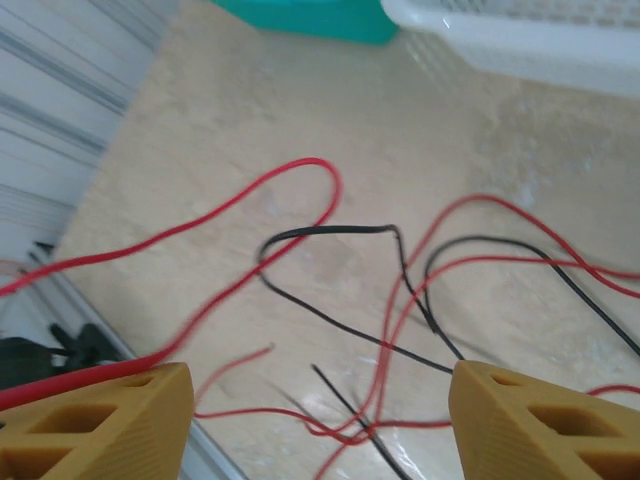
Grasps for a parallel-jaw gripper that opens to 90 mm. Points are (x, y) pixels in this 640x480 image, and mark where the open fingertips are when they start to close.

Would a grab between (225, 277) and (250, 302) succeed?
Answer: Yes

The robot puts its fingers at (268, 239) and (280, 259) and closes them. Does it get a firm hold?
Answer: No

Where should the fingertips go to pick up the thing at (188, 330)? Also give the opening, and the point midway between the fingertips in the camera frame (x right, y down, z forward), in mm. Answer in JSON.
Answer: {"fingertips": [[225, 282], [239, 305]], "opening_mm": 31, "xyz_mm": [-84, 55, 387]}

